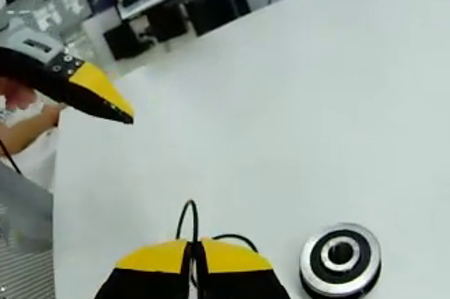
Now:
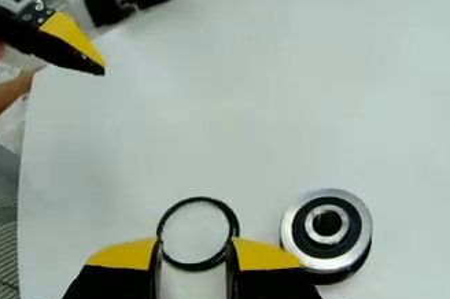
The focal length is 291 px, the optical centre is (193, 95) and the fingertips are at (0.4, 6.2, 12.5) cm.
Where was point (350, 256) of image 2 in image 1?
[361, 280]
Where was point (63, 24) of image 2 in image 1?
[91, 74]
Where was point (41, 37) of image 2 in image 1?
[71, 87]
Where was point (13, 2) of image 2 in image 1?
[42, 52]
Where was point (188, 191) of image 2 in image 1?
[214, 228]
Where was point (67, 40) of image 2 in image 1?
[96, 91]
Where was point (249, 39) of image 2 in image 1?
[267, 79]
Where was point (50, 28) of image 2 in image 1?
[79, 79]
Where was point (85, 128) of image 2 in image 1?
[116, 169]
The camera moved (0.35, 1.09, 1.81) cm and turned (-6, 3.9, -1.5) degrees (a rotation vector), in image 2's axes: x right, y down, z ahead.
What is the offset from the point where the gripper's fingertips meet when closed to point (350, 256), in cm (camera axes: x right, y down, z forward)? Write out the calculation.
In image 1: (361, 280)
Lens distortion: too large to triangulate
Estimated depth ≈ 9.2 cm
Right of the camera ≈ 6.4 cm
Down from the camera ≈ 6.6 cm
From the fingertips = (right, down, depth) - fingertips = (6.4, 6.6, 9.2) - (0.4, 6.2, 12.5) = (6.0, 0.4, -3.3) cm
Is that point where the fingertips would close? no
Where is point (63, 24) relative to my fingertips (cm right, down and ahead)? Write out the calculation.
In image 1: (91, 74)
Lens distortion: too large to triangulate
Estimated depth ≈ 15.9 cm
Right of the camera ≈ -7.8 cm
Down from the camera ≈ -4.3 cm
From the fingertips = (right, down, depth) - fingertips = (-7.8, -4.3, 15.9) - (0.4, 6.2, 12.5) = (-8.2, -10.5, 3.4) cm
Is that point where the fingertips would close? no
